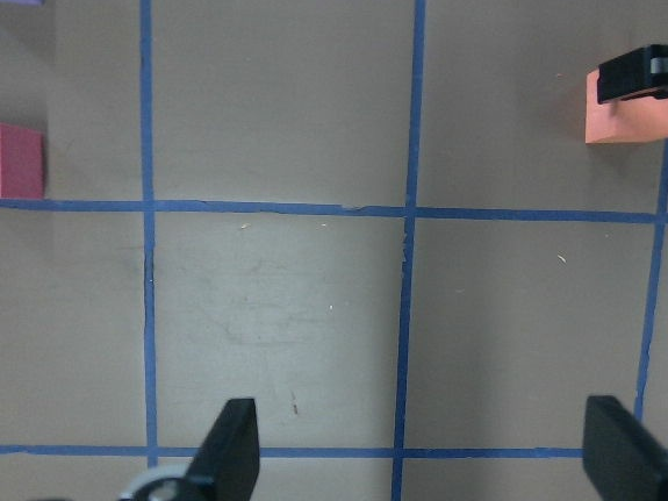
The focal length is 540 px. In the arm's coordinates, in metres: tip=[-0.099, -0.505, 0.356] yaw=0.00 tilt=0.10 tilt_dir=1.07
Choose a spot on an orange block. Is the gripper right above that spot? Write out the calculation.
Orange block: at (644, 120)
Where the gripper would land: (384, 272)
Error right in the picture ≈ 0.212 m
Error up in the picture ≈ 0.129 m
Picture right, in the arm's axes = (cos(yaw), sin(yaw)) = (cos(0.00), sin(0.00)) = (1.000, 0.000)
Picture up, in the arm's axes = (-sin(yaw), cos(yaw)) = (0.000, 1.000)
Move = error right · picture right + error up · picture up = 0.212 · (1.000, 0.000) + 0.129 · (0.000, 1.000) = (0.212, 0.129) m
Goal = tip + move = (-0.099, -0.505) + (0.212, 0.129) = (0.113, -0.376) m
Length of the move = √(0.212² + 0.129²) = 0.248 m
Lined up (within 0.02 m)? 0.248 ≥ 0.02, so no
